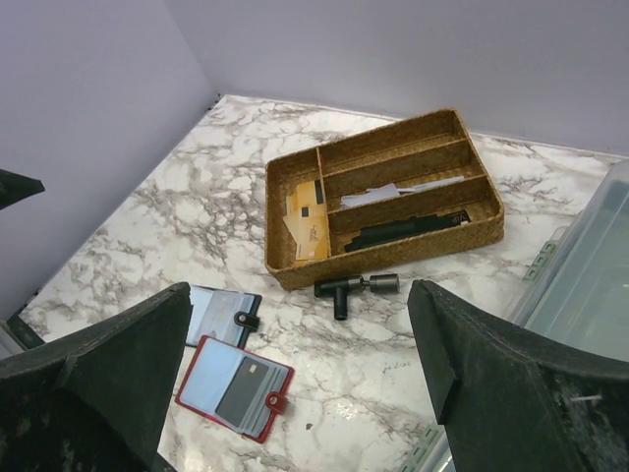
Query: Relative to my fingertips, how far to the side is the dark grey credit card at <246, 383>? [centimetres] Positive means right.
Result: -9.3
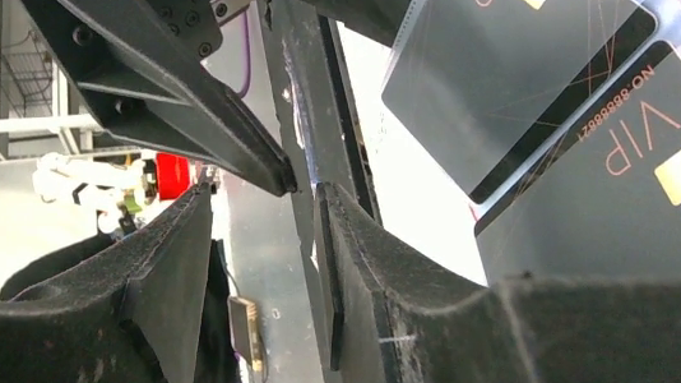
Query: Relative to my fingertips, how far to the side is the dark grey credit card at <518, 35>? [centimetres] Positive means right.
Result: 6.9
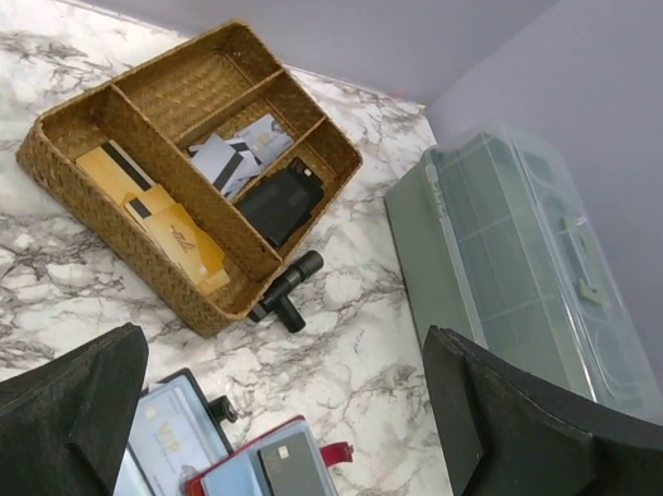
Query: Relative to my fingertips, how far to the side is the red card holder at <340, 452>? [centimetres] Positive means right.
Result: 4.2
